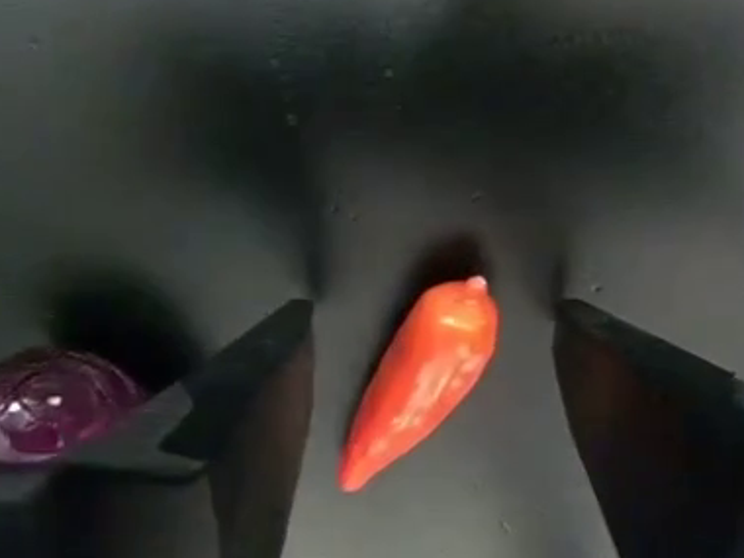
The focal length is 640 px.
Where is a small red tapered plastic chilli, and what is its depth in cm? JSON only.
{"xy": [421, 380], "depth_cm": 10.4}
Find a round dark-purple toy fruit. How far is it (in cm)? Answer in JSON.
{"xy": [51, 404], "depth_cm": 9.9}
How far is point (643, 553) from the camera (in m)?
0.078
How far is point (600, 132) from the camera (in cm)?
9.8
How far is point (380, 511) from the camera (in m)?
0.147
